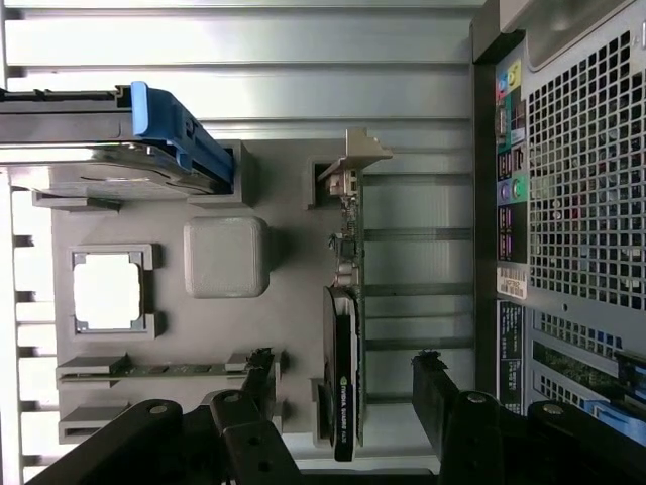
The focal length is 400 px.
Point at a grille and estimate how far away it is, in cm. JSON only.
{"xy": [586, 115], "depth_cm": 18.1}
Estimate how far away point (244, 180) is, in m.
0.249
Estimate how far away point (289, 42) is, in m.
0.282
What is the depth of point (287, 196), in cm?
27.9
